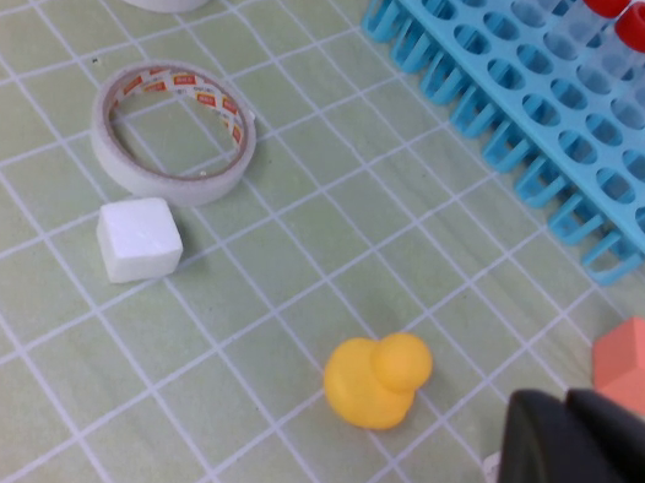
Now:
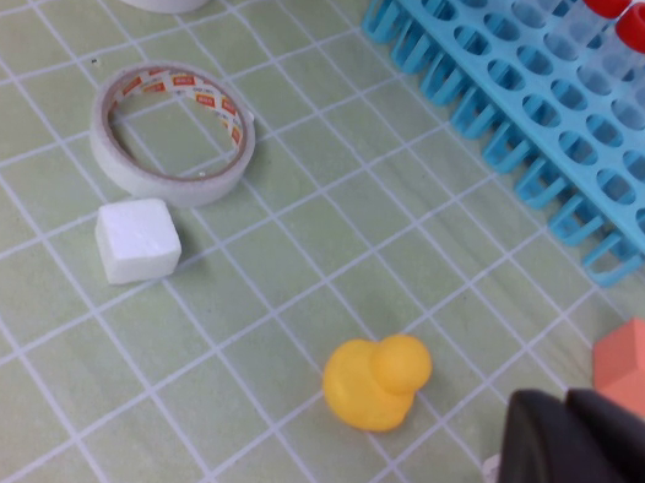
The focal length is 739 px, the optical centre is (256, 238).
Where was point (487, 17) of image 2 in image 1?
[487, 16]
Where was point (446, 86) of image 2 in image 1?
[446, 85]
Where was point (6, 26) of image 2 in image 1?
[7, 25]
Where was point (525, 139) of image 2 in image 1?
[525, 138]
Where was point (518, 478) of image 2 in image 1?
on the gripper
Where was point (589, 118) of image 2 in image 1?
[588, 117]
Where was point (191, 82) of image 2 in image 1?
[192, 81]
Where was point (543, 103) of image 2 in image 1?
[543, 102]
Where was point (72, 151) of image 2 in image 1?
[74, 150]
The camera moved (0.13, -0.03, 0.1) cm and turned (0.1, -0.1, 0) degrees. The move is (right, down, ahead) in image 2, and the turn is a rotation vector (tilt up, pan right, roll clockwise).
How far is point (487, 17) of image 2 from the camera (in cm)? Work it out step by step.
Match in image 1: (487, 16)
Lens distortion: small
With the camera's turn undone = (487, 16) rotated by (-0.1, 0.1, 0) degrees = (488, 17)
Parallax in x = 488 − 487 = 1 px, too small to triangulate
Depth ≈ 51.9 cm
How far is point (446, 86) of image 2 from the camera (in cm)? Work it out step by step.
Match in image 1: (446, 85)
Lens distortion: small
With the camera's turn undone = (446, 85) rotated by (-0.1, 0.1, 0) degrees = (447, 86)
Parallax in x = 447 − 446 = 1 px, too small to triangulate
Depth ≈ 51.5 cm
